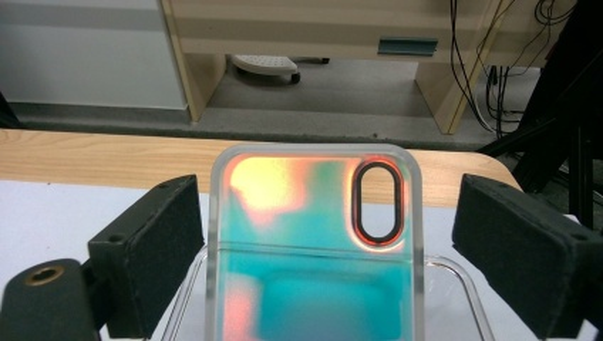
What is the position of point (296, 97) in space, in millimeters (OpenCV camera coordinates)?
(-19, -395, 1653)

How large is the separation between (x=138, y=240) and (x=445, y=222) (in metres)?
0.209

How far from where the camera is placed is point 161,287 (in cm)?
7.5

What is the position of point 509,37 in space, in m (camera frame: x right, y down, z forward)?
(0.754, -0.479, 1.098)

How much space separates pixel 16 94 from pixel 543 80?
6.770 ft

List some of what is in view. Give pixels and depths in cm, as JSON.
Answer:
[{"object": "iridescent teal-and-orange phone case", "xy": [313, 249], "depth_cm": 9.3}]

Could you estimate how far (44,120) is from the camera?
1426mm

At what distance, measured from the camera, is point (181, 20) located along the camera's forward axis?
1166mm

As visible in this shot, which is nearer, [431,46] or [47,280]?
[47,280]

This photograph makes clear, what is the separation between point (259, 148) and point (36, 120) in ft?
5.910

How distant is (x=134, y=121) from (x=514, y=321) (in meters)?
1.587

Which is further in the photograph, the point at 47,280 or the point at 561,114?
the point at 561,114

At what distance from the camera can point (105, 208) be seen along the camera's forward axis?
226 mm

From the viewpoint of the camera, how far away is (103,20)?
1.152 m

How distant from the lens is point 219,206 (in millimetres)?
95

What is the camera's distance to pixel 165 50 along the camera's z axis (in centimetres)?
122.2

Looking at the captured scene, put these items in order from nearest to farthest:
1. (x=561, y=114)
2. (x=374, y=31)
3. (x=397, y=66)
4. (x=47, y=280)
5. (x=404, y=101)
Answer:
(x=47, y=280) → (x=561, y=114) → (x=374, y=31) → (x=404, y=101) → (x=397, y=66)

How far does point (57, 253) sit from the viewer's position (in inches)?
7.73
